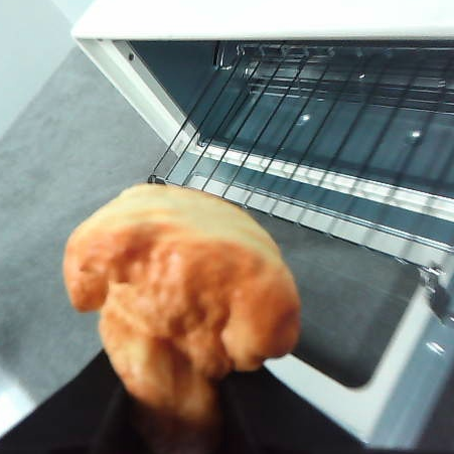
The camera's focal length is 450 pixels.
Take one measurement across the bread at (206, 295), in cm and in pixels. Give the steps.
Physical size ≈ 3.8 cm
Edge pixels: (107, 353), (280, 254)
Size in the image = √((280 − 107)² + (353 − 254)²) = 199 px
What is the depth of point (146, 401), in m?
0.079
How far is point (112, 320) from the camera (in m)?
0.083
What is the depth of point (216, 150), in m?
0.442
